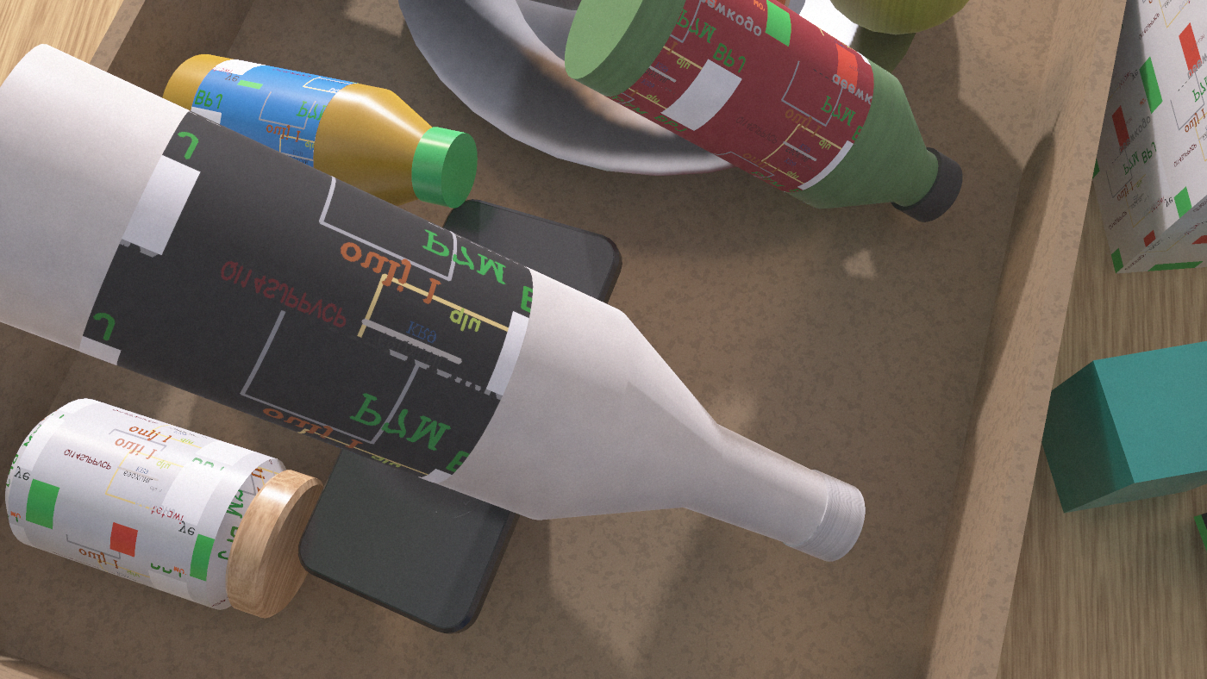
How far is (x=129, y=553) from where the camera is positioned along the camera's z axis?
392 mm

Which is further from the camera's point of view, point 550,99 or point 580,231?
point 550,99

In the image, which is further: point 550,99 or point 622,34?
point 550,99

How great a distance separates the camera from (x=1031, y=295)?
1.369 feet

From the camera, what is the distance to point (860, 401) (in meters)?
0.461

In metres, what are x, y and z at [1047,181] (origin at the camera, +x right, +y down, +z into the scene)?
(0.186, -0.066, 0.444)

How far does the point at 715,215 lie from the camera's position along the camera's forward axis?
49.0 cm

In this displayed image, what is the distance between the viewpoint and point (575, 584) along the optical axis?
0.438 m

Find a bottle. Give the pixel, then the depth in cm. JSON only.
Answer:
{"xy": [332, 127], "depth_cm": 40.9}

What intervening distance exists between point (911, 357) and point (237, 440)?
11.64 inches

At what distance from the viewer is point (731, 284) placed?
479mm

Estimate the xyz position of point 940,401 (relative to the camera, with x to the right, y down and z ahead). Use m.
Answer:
(0.146, 0.027, 0.460)

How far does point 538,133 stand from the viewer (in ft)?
1.580

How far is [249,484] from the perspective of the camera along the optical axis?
398 mm

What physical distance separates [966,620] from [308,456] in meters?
0.272

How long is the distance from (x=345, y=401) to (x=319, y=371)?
12 millimetres

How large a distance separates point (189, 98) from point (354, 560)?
197mm

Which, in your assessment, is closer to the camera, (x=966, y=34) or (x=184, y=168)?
(x=184, y=168)
